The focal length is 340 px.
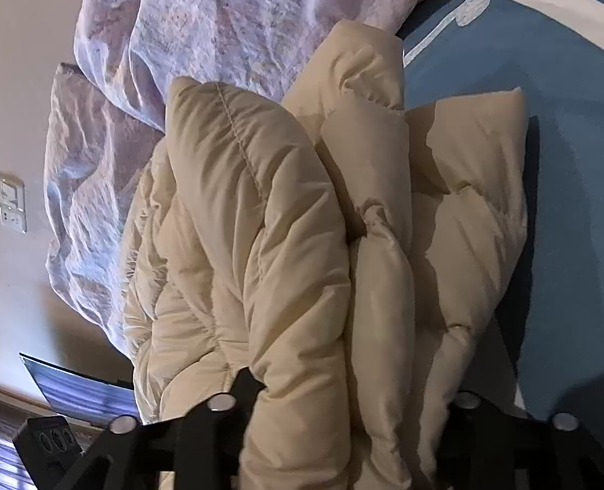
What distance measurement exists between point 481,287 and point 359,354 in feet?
0.131

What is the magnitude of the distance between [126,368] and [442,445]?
1.329 m

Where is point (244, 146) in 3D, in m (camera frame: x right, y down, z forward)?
(-0.016, -0.027, 0.091)

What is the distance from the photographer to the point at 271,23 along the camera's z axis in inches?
9.40

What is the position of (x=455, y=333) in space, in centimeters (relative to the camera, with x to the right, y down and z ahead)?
(4.0, 2.3, 7.9)

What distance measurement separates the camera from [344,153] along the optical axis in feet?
0.292

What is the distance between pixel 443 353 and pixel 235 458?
5.7cm

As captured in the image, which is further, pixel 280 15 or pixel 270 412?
pixel 280 15

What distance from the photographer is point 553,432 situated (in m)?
0.054

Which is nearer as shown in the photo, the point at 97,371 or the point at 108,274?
the point at 108,274

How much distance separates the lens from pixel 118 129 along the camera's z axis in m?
0.395

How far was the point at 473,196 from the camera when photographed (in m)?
0.090

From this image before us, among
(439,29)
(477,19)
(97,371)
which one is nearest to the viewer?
(477,19)

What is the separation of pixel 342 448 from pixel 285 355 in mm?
23

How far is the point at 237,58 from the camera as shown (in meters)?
0.267

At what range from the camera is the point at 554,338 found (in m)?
0.081

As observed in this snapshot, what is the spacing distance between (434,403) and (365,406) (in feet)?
0.061

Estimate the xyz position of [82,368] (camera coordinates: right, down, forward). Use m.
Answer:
(-0.849, 0.452, 1.019)

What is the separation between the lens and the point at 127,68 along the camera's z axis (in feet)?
0.964

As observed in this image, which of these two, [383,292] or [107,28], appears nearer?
[383,292]

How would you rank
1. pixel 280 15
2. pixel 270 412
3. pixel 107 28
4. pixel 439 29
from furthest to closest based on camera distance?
1. pixel 107 28
2. pixel 280 15
3. pixel 439 29
4. pixel 270 412

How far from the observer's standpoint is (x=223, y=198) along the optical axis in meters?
0.090

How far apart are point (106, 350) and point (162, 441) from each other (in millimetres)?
1298
